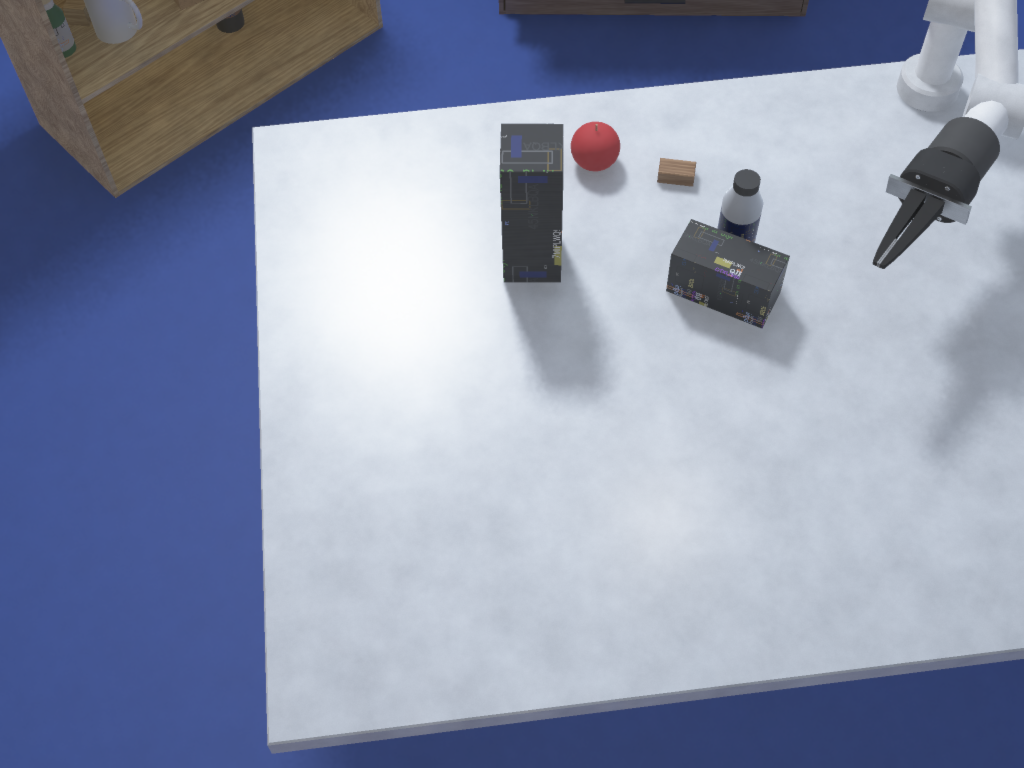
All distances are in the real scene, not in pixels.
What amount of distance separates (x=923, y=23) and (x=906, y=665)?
187.1 cm

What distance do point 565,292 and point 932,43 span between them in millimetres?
568

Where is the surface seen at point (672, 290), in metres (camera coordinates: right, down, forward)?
(0.191, -0.111, 1.580)

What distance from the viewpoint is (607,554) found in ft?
4.61

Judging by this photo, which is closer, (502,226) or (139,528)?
(502,226)

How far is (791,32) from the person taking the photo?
2.81 meters

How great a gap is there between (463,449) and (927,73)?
0.79 meters

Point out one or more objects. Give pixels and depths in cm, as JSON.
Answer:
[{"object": "block", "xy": [676, 172], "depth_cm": 166.2}, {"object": "bottle", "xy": [742, 206], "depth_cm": 152.3}]

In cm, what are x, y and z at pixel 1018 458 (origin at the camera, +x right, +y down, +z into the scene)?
(55.6, 8.2, 145.8)

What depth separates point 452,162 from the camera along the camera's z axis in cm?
170.4

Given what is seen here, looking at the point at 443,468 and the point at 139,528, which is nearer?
the point at 443,468

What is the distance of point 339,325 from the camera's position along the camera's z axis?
156.9cm

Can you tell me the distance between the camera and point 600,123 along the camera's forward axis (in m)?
1.66

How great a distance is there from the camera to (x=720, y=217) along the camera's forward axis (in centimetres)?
156.3

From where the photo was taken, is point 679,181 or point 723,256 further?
point 679,181

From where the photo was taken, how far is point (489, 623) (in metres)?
1.36

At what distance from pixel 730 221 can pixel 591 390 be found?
0.26 meters

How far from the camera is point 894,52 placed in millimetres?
2768
